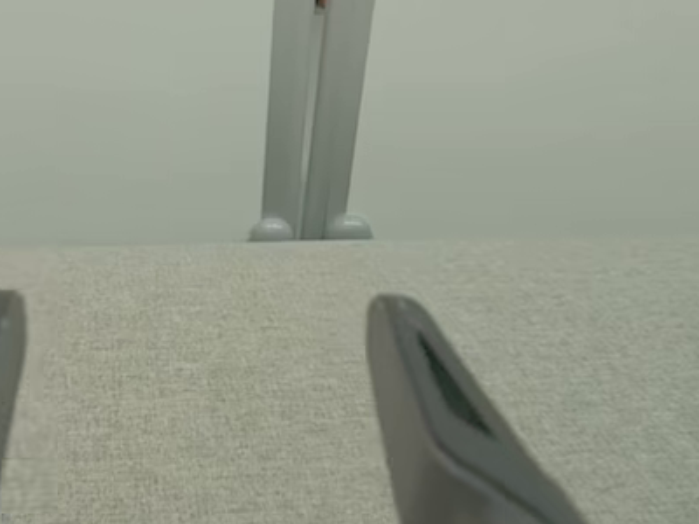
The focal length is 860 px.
1. distance camera the point at [448, 16]
Approximately 27.9 inches.
2. Say the depth of the point at [502, 182].
Approximately 31.2 inches.
3. Would you say the point at [138, 273] lies more than 7.4 inches from where the camera is?
Yes.
4. Tell me the distance from the camera to the point at [397, 210].
Approximately 30.8 inches.
5. Please report the distance between the lens and the point at [359, 158].
Approximately 29.5 inches.
